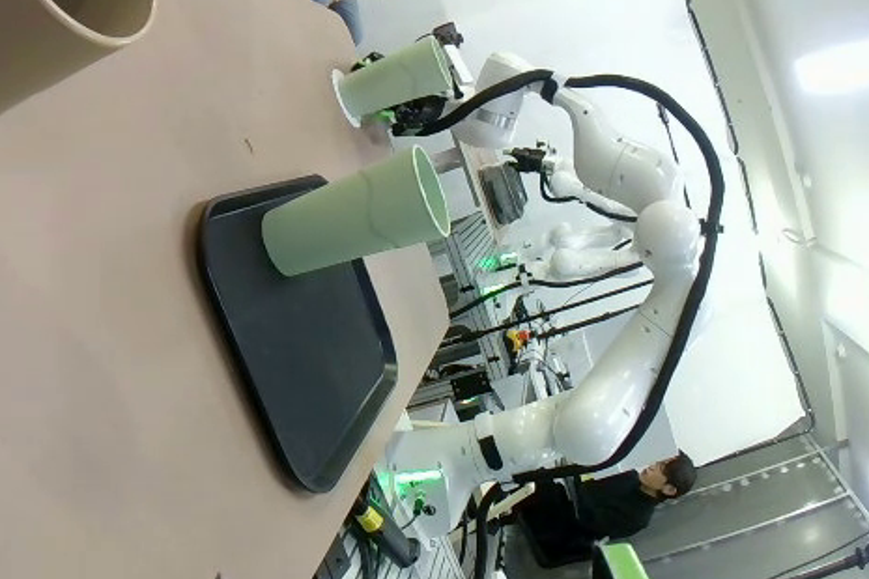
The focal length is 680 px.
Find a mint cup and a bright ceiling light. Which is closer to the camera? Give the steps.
Mint cup: at (385, 208), depth ≈ 54.7 cm
Bright ceiling light: at (860, 64), depth ≈ 248.6 cm
Depths: 54.7 < 248.6
Answer: mint cup
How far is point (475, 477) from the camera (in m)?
1.046
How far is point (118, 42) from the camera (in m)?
0.191
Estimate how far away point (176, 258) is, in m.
0.462
